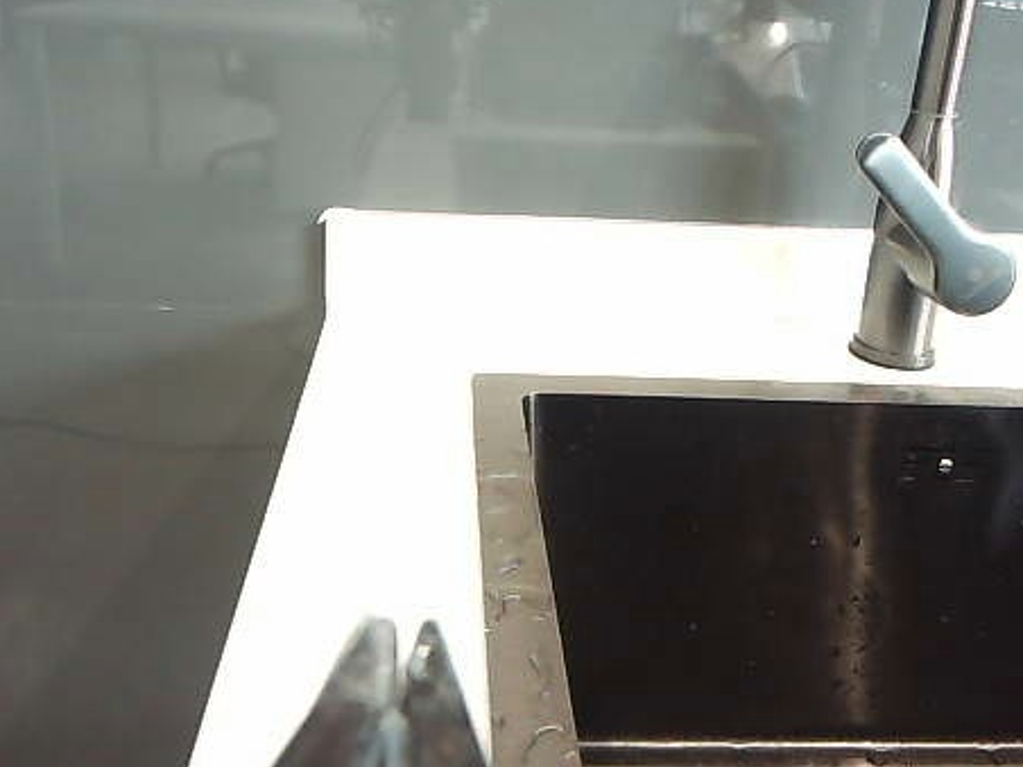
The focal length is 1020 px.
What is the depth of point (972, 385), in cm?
55.1
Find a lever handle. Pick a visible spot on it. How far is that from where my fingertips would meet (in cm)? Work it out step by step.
Where the fingertips would meet: pixel (403, 656), depth ~ 9.5 cm
Lever handle: pixel (960, 265), depth ~ 51.2 cm
Ahead = object depth - fingertip depth = 51.2 - 9.5 = 41.7 cm
Right of the fingertips ~ 23.6 cm
Down from the fingertips ~ -2.7 cm
Straight-line distance = sqrt(ahead**2 + right**2 + down**2) = sqrt(41.7**2 + 23.6**2 + (-2.7)**2) = 48.0 cm
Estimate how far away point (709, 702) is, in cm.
54.9
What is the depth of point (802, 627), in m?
0.543
